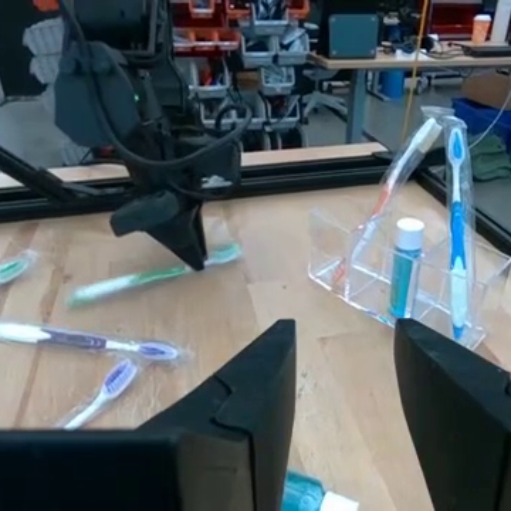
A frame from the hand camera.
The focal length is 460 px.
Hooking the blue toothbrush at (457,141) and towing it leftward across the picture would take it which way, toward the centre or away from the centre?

toward the centre

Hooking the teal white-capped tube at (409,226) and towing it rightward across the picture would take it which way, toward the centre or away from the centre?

away from the centre

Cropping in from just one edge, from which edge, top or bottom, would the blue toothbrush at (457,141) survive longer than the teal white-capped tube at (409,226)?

bottom

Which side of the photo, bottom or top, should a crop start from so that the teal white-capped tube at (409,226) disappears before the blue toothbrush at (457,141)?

bottom

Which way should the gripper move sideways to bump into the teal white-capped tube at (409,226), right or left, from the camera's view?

right

